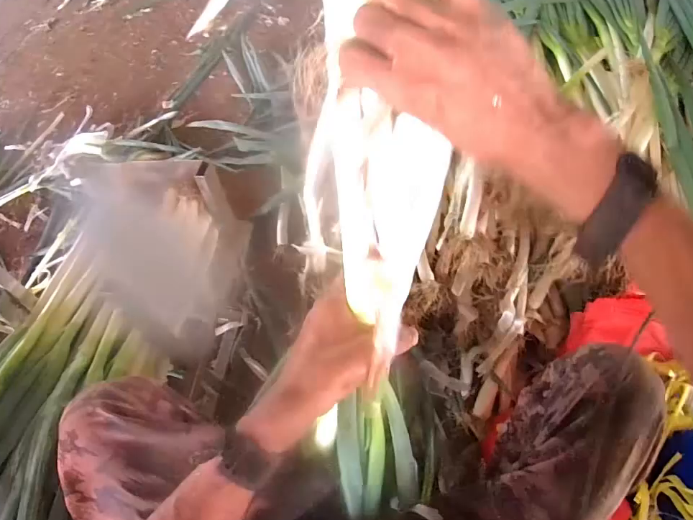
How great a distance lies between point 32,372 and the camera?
1.654 ft

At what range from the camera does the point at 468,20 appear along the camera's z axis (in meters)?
0.20

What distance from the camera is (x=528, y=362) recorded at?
0.80 m

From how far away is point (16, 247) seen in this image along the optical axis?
113.3 cm

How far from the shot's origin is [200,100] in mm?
1359

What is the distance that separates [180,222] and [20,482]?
507mm

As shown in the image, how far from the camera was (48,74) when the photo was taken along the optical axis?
169.0 cm

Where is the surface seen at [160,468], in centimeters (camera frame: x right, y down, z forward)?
(-17.8, 20.1, 36.6)

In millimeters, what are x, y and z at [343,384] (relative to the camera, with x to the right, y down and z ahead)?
(-1, 91, 315)

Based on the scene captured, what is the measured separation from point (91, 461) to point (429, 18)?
0.46m

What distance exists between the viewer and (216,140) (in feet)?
4.03

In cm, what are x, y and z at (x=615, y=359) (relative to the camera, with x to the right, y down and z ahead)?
(27.1, 9.0, 37.3)

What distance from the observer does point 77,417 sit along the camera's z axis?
354 mm

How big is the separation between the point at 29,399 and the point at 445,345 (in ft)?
2.36

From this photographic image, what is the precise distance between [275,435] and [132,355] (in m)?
0.37

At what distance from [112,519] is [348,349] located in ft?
1.02

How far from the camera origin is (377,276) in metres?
0.32
